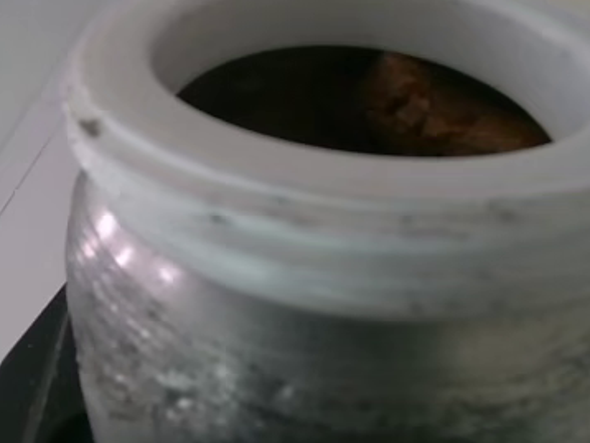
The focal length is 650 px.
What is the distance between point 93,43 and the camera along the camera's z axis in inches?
2.25

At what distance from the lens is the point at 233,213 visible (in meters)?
0.053

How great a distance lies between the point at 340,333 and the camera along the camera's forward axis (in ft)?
0.184

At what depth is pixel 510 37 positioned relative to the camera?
0.063 m

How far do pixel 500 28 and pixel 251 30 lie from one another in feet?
0.077

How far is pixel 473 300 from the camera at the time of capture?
56 mm

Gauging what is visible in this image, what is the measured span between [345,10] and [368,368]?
0.034 m

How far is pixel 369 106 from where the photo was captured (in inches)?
2.76

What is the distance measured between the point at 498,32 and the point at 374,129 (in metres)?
0.016

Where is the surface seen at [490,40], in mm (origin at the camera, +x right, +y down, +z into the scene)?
(19, -17, 64)

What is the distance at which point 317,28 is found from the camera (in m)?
0.065

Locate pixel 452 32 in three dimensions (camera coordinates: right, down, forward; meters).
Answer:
(0.015, -0.019, 0.065)

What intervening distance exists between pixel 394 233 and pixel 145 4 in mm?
31

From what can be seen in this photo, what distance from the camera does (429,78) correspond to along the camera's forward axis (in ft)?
0.220

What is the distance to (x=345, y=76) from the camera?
0.069 m

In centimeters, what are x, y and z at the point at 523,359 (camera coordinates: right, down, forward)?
(2.0, 1.2, 6.0)

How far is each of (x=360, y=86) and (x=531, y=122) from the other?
17 millimetres

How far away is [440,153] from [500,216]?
15mm
